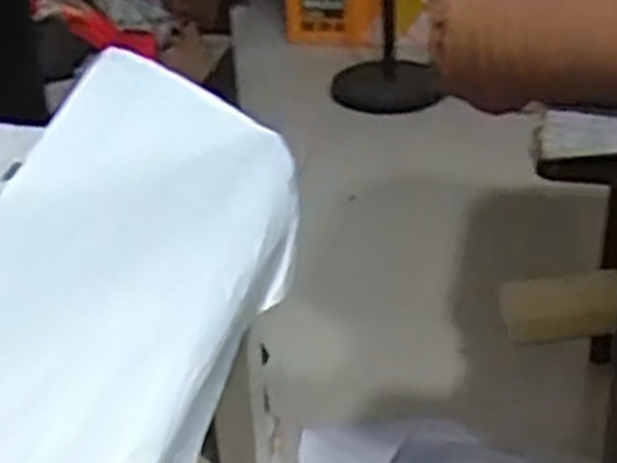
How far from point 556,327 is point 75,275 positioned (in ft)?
3.126

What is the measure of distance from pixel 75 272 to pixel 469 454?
90.9 centimetres

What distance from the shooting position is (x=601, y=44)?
896mm

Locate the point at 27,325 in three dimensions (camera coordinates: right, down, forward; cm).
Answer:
(-22.4, 7.5, 76.6)

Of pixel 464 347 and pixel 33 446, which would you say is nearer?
pixel 33 446

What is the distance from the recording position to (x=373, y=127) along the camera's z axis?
8.105 ft

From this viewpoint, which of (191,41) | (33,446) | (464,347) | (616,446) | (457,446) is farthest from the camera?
(191,41)

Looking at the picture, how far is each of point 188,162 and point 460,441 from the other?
0.801 m

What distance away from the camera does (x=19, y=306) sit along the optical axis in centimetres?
77.6

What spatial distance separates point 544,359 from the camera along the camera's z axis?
1.811 metres

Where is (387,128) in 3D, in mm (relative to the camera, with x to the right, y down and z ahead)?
(197, -259, 2476)

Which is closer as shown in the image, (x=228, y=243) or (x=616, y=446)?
(x=228, y=243)

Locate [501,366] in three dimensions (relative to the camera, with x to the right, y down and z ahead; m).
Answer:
(0.355, 0.249, 1.807)

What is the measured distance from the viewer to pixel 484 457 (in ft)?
5.061

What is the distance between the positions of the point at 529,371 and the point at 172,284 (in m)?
1.147

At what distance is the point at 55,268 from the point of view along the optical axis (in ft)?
2.656

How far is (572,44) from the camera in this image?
2.988 ft

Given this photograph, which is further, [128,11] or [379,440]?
[128,11]

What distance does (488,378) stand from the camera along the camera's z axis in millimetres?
1815

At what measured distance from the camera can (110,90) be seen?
991mm

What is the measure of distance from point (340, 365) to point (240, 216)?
826 mm

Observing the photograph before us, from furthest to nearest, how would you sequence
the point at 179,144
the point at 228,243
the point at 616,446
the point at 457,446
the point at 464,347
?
the point at 464,347, the point at 457,446, the point at 616,446, the point at 179,144, the point at 228,243

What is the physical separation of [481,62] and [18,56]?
826 millimetres
